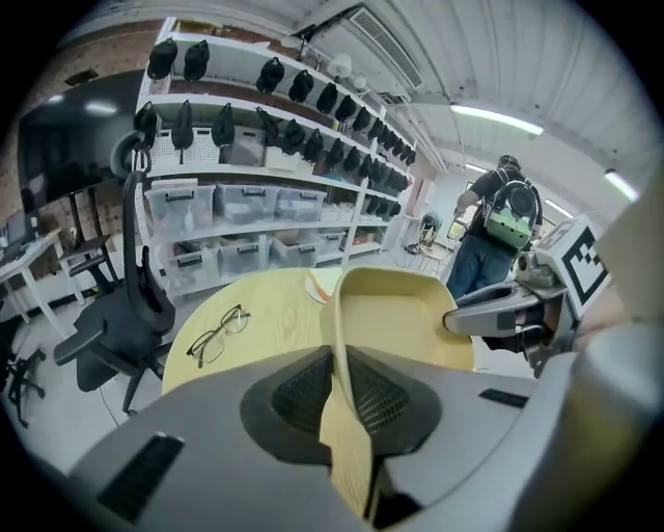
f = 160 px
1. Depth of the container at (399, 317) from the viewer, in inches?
6.0 inches
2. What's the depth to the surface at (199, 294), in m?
1.073 meters
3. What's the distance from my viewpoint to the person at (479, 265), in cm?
119.1 centimeters
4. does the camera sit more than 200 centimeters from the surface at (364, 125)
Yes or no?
no
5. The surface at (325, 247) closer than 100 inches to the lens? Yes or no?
yes
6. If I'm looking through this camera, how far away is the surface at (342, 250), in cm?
207.4 centimeters
